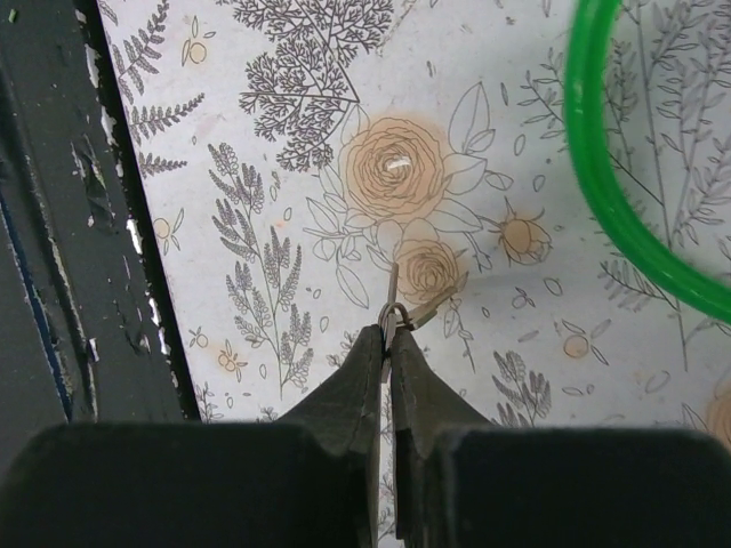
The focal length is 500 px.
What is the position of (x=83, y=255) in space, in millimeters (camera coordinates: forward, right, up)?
(226, -126, 8)

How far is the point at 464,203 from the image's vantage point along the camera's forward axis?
0.611ft

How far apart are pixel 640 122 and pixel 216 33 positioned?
16.1 cm

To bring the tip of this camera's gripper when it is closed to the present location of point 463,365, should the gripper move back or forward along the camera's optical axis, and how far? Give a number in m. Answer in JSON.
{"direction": "forward", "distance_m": 0.050}

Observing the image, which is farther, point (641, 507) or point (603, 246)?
point (603, 246)

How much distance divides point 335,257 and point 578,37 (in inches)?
4.64

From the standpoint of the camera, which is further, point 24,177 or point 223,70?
point 24,177

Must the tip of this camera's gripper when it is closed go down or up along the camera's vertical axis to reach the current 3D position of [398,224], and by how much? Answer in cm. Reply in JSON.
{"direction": "up", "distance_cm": 3.9}

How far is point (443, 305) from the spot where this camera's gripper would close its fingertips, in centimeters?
5.3

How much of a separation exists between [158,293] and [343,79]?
0.403 ft

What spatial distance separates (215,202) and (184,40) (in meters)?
0.064

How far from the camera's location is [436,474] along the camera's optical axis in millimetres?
39

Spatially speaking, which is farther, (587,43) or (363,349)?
(587,43)

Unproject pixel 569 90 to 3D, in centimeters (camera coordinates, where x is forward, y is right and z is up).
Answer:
(16.6, 7.0, 6.3)

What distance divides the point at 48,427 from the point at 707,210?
305 mm

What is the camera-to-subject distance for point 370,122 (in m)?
0.188

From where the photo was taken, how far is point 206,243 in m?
0.213

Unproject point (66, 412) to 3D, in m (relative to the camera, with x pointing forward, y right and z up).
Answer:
(0.243, -0.144, -0.067)

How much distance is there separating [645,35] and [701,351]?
11.5 centimetres

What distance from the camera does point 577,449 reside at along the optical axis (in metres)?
0.032

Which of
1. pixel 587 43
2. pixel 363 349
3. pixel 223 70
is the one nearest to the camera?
pixel 363 349

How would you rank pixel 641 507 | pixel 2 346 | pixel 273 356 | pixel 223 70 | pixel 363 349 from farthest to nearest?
pixel 2 346, pixel 273 356, pixel 223 70, pixel 363 349, pixel 641 507

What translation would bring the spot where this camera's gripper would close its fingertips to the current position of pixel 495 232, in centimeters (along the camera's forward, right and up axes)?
(3.7, 4.2, 3.6)

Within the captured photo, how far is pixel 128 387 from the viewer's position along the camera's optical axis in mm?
235

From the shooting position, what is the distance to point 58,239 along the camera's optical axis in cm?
22.7

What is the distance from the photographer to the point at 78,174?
219mm

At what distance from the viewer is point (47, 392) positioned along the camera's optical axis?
0.242 meters
